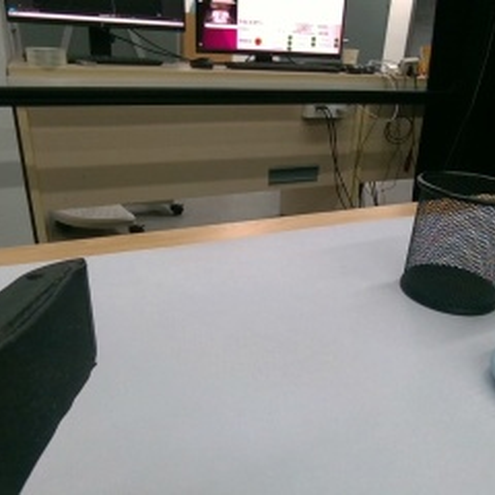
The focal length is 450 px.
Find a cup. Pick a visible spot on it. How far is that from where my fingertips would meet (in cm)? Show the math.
Where the fingertips would meet: pixel (294, 277), depth ≈ 11.4 cm
Cup: pixel (473, 205), depth ≈ 32.5 cm
Ahead = object depth - fingertip depth = 32.5 - 11.4 = 21.1 cm
Right of the fingertips ≈ 14.8 cm
Down from the fingertips ≈ -3.8 cm
Distance = √(ahead² + right² + down²) = √(21.1² + 14.8² + (-3.8)²) = 26.1 cm
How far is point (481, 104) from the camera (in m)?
1.42
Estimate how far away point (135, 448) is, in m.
0.23
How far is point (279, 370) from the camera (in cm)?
28.9
